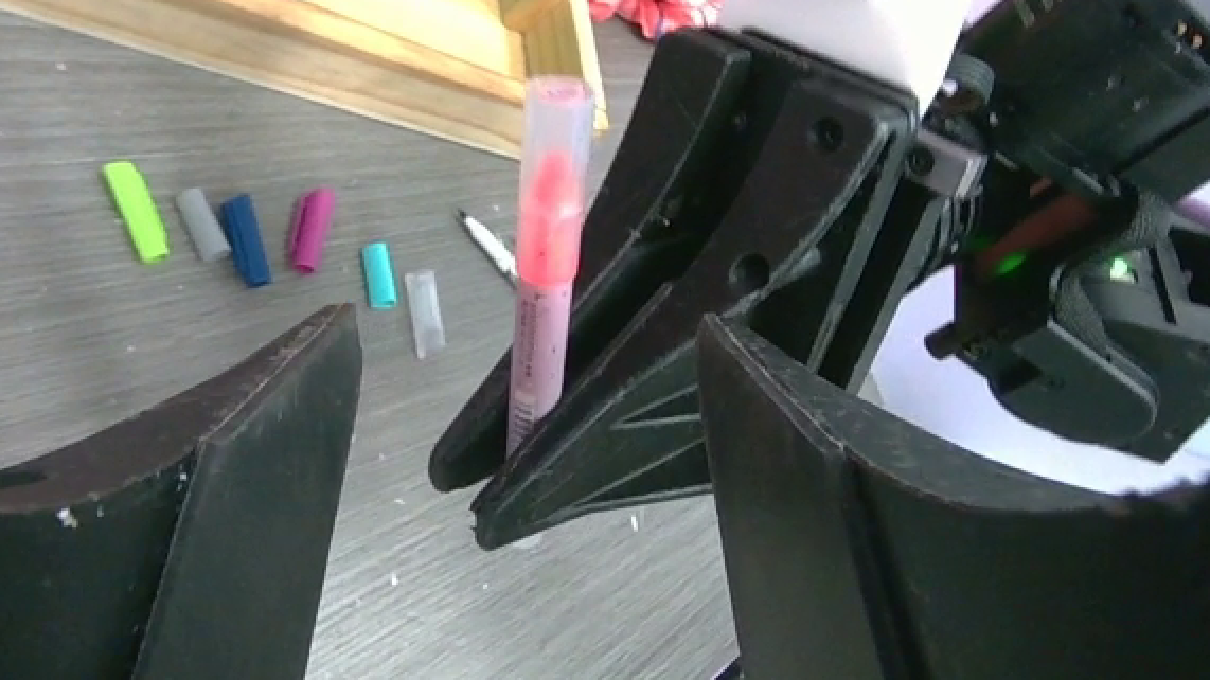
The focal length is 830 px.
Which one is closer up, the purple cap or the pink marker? the pink marker
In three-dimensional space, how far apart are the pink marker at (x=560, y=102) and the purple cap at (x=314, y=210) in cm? around 26.8 centimetres
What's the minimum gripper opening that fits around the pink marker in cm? around 1.1 centimetres
